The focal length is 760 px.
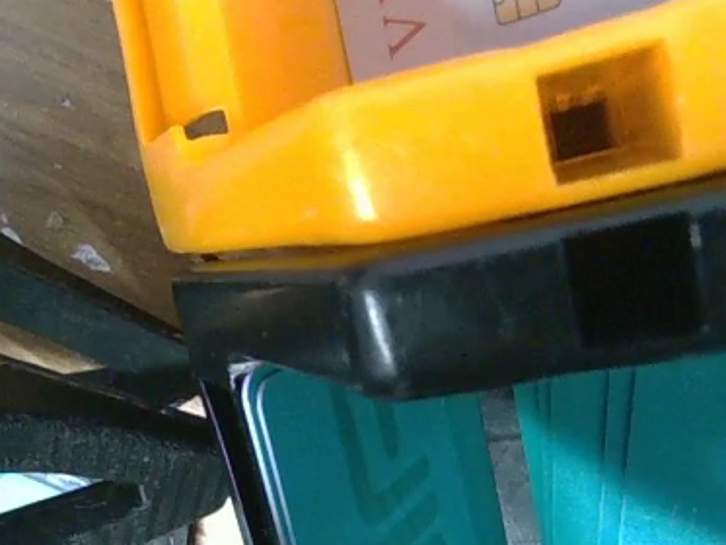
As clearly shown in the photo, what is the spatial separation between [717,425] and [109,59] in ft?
0.381

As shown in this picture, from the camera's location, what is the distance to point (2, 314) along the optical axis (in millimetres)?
119

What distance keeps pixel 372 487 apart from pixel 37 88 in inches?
3.92

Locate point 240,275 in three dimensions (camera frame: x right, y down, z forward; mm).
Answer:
(-11, 0, 68)

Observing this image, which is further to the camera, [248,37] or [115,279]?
[115,279]

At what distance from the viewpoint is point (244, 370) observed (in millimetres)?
87

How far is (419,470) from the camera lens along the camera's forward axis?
110mm

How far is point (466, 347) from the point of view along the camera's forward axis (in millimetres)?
49

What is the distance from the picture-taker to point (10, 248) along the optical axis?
118mm

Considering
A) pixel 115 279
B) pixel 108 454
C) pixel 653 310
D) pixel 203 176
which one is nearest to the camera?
pixel 653 310

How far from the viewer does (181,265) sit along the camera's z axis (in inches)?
5.54

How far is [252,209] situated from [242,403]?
3.0cm

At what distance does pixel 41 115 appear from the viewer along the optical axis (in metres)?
0.144

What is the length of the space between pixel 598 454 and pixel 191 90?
0.255 ft

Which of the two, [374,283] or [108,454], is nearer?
[374,283]

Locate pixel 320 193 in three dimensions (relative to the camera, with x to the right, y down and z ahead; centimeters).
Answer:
(-0.3, -0.5, 5.4)

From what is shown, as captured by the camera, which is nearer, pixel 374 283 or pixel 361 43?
pixel 374 283

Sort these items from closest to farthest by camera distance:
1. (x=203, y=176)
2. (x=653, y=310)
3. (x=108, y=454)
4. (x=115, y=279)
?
(x=653, y=310) < (x=203, y=176) < (x=108, y=454) < (x=115, y=279)

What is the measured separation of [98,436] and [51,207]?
0.213 feet

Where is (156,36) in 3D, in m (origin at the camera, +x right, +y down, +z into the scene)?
(-0.025, -0.029, 0.094)

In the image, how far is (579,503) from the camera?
118 millimetres

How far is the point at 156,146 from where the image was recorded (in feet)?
0.298

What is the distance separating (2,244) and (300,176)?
8.0cm
